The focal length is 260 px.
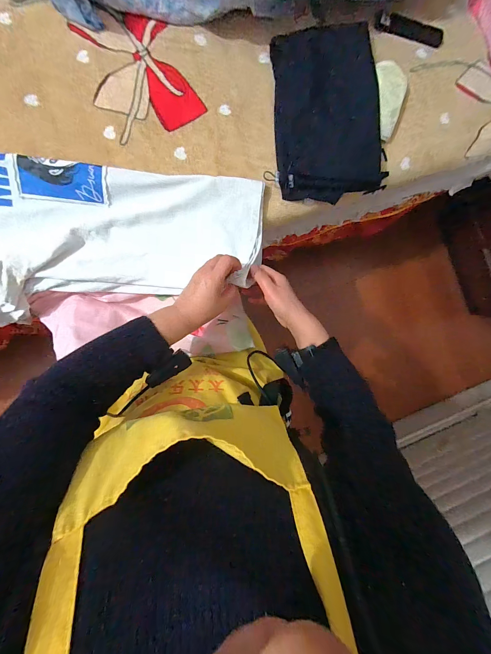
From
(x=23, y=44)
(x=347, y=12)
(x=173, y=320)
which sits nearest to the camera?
(x=173, y=320)

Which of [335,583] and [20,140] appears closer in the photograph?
[335,583]

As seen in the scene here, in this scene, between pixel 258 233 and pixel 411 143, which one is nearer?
pixel 258 233

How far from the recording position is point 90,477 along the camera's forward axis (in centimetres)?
23.4

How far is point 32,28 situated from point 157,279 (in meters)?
0.500

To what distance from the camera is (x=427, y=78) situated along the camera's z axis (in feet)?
1.818

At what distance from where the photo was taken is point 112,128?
19.64 inches

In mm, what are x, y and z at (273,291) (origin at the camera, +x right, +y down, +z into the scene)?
(47, -58, 436)

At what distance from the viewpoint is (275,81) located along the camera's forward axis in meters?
0.544

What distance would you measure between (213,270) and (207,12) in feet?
1.657

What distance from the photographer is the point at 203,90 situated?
0.523 m

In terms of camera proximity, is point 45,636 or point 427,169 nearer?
point 45,636

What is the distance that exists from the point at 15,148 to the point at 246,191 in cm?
42.5

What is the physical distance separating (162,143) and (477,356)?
129.8cm

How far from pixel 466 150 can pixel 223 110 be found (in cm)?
55.6

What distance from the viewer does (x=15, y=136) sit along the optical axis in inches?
18.92

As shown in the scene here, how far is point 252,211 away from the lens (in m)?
0.526

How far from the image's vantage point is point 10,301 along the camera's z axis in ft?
1.544

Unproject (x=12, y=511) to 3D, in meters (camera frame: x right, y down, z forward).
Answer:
(-0.226, 0.180, 0.257)

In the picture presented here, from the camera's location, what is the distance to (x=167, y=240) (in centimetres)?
53.1

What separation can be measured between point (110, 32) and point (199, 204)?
0.362 m

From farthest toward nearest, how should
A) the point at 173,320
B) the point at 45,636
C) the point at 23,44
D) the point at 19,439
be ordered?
the point at 23,44 → the point at 173,320 → the point at 19,439 → the point at 45,636

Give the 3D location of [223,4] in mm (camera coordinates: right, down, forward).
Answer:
(-41, -585, 480)
